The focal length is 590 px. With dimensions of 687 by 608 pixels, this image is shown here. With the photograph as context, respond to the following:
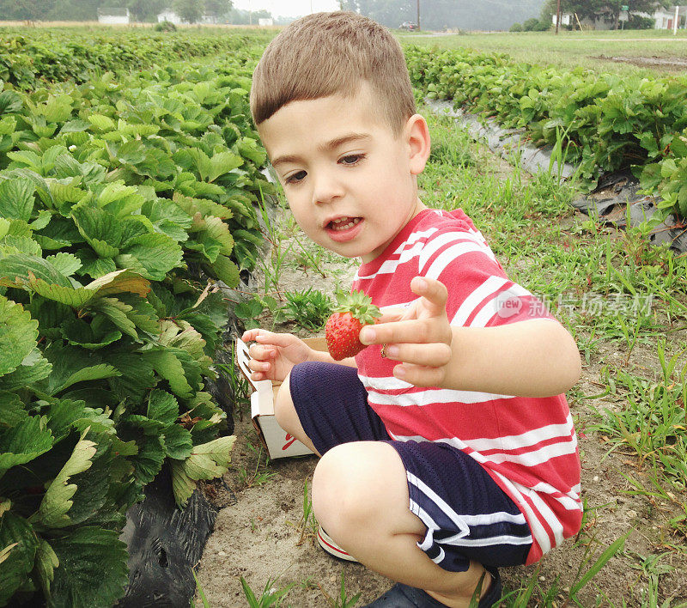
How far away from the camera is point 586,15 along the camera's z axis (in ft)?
221

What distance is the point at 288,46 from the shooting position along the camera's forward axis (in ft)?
5.26

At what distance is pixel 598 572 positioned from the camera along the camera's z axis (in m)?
1.72

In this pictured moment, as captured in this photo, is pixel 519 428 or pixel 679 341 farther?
pixel 679 341

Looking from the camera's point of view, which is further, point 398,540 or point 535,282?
point 535,282

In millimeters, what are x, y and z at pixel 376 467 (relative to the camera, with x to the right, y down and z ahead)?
(77, 383, 1375)

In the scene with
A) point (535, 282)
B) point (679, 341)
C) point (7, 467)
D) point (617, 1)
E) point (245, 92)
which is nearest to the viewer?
point (7, 467)

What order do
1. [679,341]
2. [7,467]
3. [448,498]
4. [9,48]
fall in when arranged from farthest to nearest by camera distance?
[9,48] > [679,341] > [448,498] > [7,467]

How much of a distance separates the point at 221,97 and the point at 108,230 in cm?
333

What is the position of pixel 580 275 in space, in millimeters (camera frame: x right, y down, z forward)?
(1389, -168, 3436)

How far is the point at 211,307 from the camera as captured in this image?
232 cm

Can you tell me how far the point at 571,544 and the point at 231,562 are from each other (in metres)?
1.03

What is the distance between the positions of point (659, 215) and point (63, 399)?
11.0ft

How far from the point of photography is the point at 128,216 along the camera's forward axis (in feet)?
5.62

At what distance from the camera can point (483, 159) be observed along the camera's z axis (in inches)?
238

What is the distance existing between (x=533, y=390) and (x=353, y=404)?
804mm

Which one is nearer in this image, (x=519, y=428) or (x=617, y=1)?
(x=519, y=428)

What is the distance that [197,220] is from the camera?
6.87 ft

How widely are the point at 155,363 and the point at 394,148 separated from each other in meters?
0.85

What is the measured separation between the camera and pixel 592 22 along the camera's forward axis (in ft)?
221

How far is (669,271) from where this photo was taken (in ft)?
10.3

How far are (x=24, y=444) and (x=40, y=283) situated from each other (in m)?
0.36

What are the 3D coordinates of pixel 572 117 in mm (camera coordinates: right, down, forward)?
(1840, -1502, 4723)
